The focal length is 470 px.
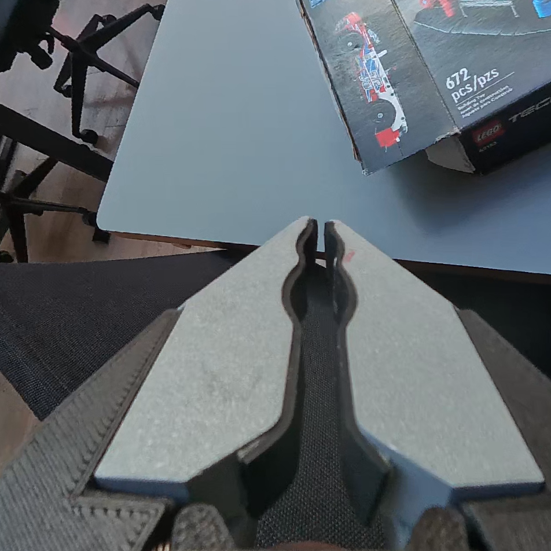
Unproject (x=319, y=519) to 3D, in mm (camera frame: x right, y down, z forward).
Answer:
(28, 142, 276)

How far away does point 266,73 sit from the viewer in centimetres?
52.5

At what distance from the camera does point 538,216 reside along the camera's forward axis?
1.045ft

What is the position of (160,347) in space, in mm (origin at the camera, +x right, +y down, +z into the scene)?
(-20, 13, 90)

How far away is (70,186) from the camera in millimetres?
2226

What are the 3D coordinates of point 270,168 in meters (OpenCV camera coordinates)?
(-0.001, -0.112, 0.484)

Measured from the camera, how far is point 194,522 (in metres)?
0.061

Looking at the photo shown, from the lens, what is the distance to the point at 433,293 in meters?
0.098

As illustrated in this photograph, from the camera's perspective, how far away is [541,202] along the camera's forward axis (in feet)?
1.047

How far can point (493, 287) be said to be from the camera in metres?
0.376

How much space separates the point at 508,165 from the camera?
1.114ft

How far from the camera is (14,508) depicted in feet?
0.217
